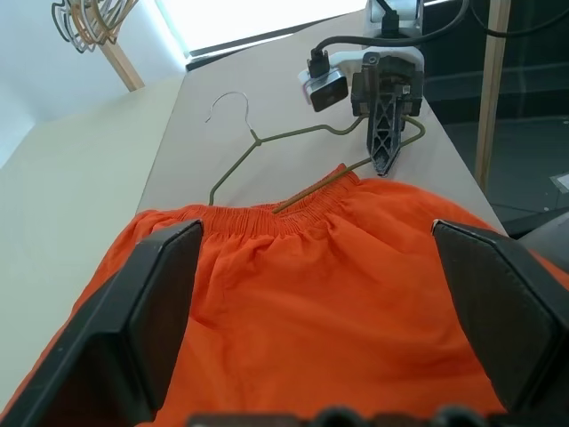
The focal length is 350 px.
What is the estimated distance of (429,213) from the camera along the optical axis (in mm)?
288

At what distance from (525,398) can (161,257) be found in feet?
0.26

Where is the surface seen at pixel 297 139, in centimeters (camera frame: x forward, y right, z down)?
(44.6, 1.8, -9.5)

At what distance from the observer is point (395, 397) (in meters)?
0.21

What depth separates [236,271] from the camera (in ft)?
1.01

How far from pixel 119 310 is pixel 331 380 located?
201 millimetres

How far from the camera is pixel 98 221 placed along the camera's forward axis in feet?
1.55

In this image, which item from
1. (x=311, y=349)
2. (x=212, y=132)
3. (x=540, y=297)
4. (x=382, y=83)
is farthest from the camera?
(x=212, y=132)

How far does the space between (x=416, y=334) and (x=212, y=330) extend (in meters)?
0.15

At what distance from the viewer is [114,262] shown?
14.53 inches

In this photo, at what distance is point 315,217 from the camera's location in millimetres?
329

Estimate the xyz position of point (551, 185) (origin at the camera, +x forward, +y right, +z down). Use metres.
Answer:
(1.065, 0.834, -0.088)

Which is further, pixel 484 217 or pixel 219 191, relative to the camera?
pixel 219 191

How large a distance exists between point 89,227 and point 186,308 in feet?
1.48

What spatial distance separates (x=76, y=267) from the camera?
0.42m

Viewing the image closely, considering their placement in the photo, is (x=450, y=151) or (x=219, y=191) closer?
(x=450, y=151)

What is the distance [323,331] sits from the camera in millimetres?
255

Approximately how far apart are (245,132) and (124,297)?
455 mm

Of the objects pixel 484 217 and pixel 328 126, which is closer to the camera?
pixel 484 217

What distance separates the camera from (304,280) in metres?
0.29

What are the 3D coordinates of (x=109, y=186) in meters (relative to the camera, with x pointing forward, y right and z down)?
(0.527, -0.263, -0.042)

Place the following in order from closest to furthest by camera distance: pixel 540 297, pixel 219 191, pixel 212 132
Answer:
pixel 540 297, pixel 219 191, pixel 212 132

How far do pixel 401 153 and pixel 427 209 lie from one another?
99mm
